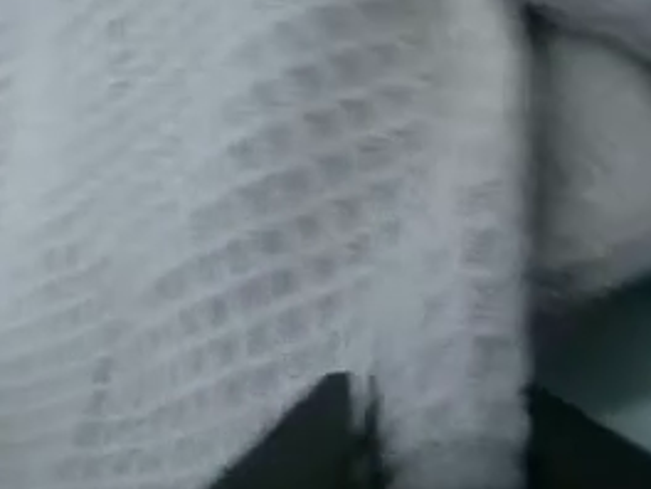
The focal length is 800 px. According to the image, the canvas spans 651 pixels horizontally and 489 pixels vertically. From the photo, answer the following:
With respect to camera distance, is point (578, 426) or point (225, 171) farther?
point (225, 171)

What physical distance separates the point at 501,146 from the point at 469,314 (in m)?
0.026

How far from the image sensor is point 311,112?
0.422 feet

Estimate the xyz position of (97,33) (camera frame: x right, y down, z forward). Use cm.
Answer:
(-5.0, -4.6, 17.7)

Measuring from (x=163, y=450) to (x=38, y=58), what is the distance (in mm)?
102

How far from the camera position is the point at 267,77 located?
13.3 centimetres

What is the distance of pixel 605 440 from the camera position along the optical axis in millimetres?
81

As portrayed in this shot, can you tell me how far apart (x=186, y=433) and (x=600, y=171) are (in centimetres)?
8.2

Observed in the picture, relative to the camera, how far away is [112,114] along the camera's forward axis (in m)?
0.170

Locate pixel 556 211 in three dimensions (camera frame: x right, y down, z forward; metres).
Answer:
(0.033, -0.005, 0.112)

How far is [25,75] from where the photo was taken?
19.5cm

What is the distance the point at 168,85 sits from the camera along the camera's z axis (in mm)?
157

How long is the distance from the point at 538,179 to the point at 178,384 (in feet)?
0.240

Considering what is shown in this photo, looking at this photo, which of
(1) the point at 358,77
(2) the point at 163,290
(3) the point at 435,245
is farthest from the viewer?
(2) the point at 163,290

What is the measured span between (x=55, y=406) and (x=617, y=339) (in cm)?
11.4

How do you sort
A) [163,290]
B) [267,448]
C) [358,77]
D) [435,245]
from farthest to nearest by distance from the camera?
[163,290] → [358,77] → [435,245] → [267,448]

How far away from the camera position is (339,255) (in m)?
0.125

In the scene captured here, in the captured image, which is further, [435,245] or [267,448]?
[435,245]

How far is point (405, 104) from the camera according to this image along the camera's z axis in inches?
4.87

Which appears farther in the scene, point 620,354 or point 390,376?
point 620,354

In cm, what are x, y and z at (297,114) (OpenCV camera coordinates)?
(-0.4, -2.1, 12.9)

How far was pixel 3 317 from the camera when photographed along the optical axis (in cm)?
18.6

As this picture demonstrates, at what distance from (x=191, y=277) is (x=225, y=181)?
19mm
